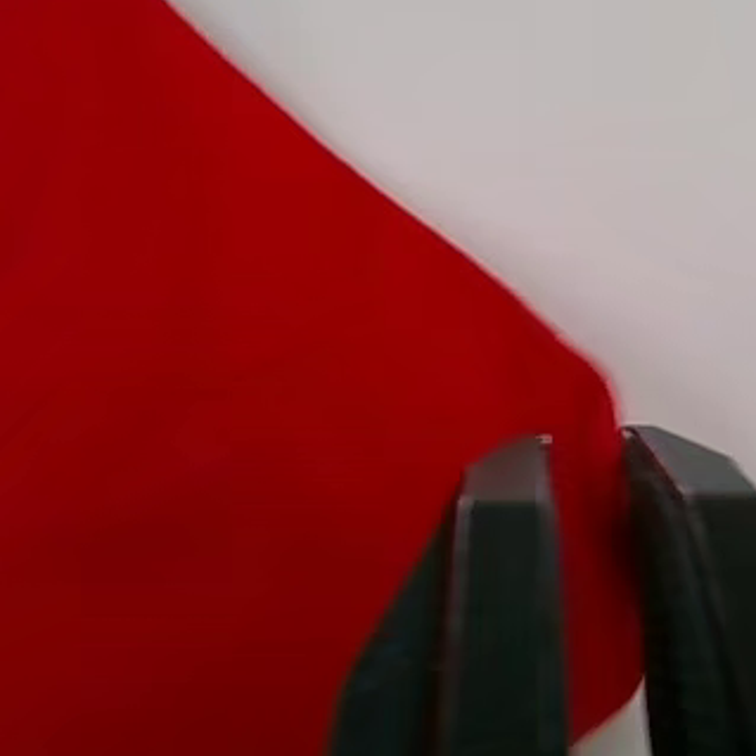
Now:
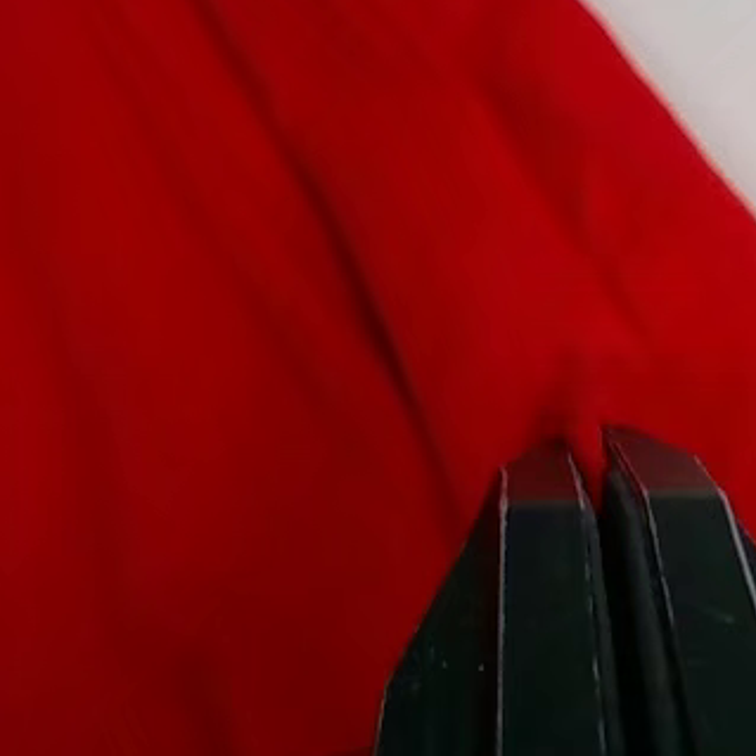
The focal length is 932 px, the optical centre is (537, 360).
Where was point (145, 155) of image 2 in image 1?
out of view
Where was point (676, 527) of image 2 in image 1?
on the gripper
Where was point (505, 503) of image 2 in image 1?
on the gripper
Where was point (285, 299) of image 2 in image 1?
out of view
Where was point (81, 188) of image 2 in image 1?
out of view
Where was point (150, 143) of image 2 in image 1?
out of view
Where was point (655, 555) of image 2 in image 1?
on the gripper
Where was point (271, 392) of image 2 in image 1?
out of view
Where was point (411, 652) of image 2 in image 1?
on the gripper
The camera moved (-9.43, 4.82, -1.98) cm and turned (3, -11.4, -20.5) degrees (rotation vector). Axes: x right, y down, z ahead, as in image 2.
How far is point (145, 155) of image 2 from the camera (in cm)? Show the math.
In image 1: out of view, so can't triangulate
Depth by eye ≈ 16.4 cm
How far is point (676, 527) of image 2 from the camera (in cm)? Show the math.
In image 1: it moves with the camera, so can't triangulate
Depth by eye ≈ 7.0 cm
